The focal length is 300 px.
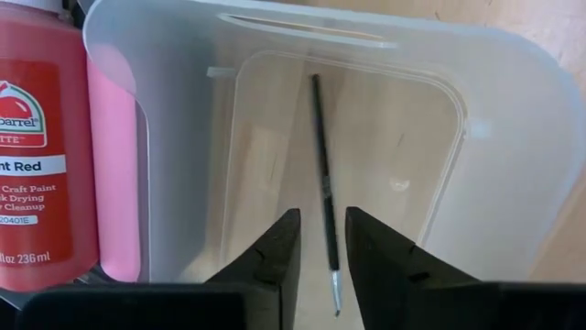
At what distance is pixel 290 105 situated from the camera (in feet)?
0.523

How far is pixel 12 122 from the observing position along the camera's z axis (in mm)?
129

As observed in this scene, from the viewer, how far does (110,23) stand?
3.91 inches

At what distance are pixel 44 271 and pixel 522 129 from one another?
0.240m

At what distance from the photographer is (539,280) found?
135 millimetres

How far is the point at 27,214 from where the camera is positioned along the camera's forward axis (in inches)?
5.62

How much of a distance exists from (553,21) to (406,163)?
7.6cm

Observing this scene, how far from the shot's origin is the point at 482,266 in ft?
0.470

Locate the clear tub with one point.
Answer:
[513, 109]

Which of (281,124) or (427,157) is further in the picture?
(281,124)

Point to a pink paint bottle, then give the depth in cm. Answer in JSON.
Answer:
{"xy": [46, 157], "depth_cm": 13.9}

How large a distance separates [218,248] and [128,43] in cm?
14.4

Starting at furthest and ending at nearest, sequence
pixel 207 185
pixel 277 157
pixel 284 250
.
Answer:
pixel 207 185 > pixel 277 157 > pixel 284 250

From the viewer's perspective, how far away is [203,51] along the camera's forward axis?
157 millimetres

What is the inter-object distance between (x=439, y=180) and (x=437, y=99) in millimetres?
38

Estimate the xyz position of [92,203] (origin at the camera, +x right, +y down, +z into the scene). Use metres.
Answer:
(-0.111, 0.020, 0.160)

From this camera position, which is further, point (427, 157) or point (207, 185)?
point (207, 185)

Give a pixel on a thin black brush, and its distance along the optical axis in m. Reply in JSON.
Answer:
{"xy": [322, 159], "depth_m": 0.161}

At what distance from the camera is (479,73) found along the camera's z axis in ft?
0.403

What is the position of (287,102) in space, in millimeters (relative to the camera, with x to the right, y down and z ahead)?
(-4, -35, 160)
